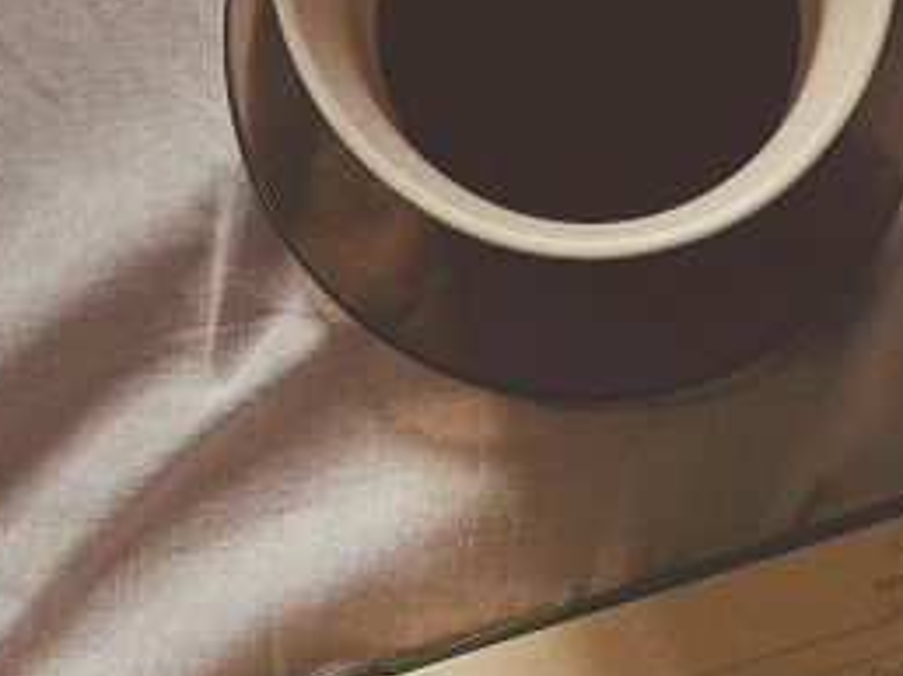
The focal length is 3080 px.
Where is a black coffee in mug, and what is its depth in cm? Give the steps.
Pixel: (586, 19)
Edge pixels: (376, 5), (799, 36)
Size in pixels = sqrt((799 - 376)**2 + (36 - 5)**2) = 424 px
Real size ~ 7.6 cm
Depth = focal length * real size / size in pixels = 3080 * 7.6 / 424 = 55.2 cm
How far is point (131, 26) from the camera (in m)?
0.592
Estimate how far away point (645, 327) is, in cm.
56.6
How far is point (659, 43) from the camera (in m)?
0.553
